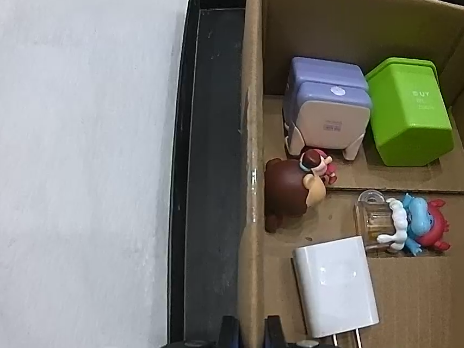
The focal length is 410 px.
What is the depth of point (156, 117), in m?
0.271
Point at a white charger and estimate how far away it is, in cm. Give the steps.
Pixel: (336, 289)
Edges: (302, 306), (373, 291)
Size in pixels = √((373 − 302)² + (306 − 291)²) = 73 px
Real size ≈ 3.8 cm
Depth = focal length × real size ÷ size in pixels = 410 × 3.8 ÷ 73 = 21.3 cm
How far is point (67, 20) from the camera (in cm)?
30.9
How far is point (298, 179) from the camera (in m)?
0.210
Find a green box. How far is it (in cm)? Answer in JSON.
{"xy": [412, 129], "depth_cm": 20.9}
